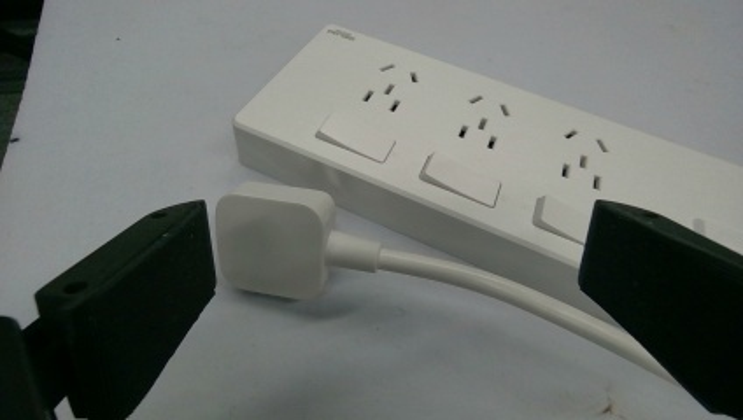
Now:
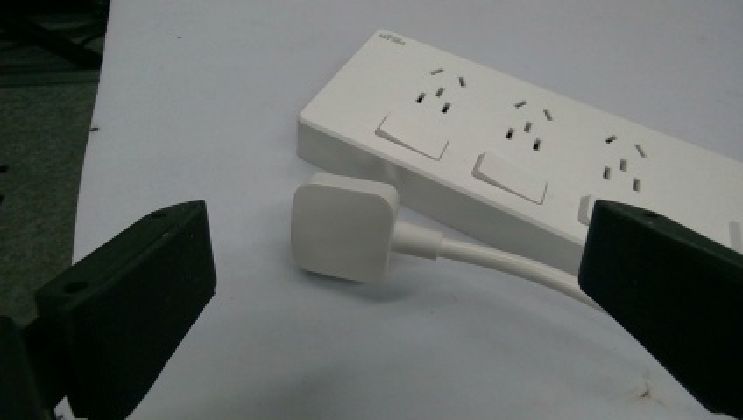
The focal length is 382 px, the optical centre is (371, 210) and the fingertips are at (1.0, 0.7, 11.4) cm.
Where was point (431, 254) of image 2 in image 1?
[370, 267]
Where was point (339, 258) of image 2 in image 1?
[270, 274]
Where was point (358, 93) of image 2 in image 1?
[299, 94]
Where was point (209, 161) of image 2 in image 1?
[141, 172]
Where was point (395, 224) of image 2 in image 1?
[328, 236]
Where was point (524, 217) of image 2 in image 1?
[475, 223]
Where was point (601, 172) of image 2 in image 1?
[560, 170]
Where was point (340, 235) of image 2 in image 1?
[269, 249]
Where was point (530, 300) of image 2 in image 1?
[485, 311]
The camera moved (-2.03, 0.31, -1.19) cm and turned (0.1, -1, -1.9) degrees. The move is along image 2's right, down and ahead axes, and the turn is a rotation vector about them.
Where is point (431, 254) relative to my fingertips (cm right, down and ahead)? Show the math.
In image 1: (370, 267)
Lens distortion: small
Corrected for the turn = (370, 267) rotated by (-0.1, 1, 1.9) degrees = (375, 268)
Disparity in x = 375 − 431 = -56 px
Pixels from centre = 375 − 371 = 4 px
Depth = (focal length × move right − pixels from centre × move ahead) / disparity = (382 × (-2.03) − 4 × (-1.19)) / (-56) = (-775.46 − (-4.76)) / (-56) = -770.7 / (-56) = 13.8 cm
Right of the camera = (x − centre x) × depth / focal length = (431 − 371) × 13.8 / 382 = 2.2 cm
Down from the camera = (y − centre y) × depth / focal length = (254 − 210) × 13.8 / 382 = 1.6 cm
Offset = (right, down, depth) − fingertips = (2.2, 1.6, 13.8) − (1.0, 0.7, 11.4) = (1.2, 0.9, 2.4) cm
Is that point where the fingertips would close? no
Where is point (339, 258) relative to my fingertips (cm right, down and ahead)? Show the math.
In image 1: (270, 274)
Lens distortion: small
Corrected for the turn = (270, 274) rotated by (-0.1, 1, 1.9) degrees = (275, 271)
Disparity in x = 275 − 339 = -64 px
Pixels from centre = 275 − 371 = -96 px
Depth = (focal length × move right − pixels from centre × move ahead) / disparity = (382 × (-2.03) − (-96) × (-1.19)) / (-64) = (-775.46 − 114.24) / (-64) = -889.7 / (-64) = 13.9 cm
Right of the camera = (x − centre x) × depth / focal length = (339 − 371) × 13.9 / 382 = -1.2 cm
Down from the camera = (y − centre y) × depth / focal length = (258 − 210) × 13.9 / 382 = 1.7 cm
Offset = (right, down, depth) − fingertips = (-1.2, 1.7, 13.9) − (1.0, 0.7, 11.4) = (-2.2, 1.0, 2.5) cm
Is that point where the fingertips would close? no
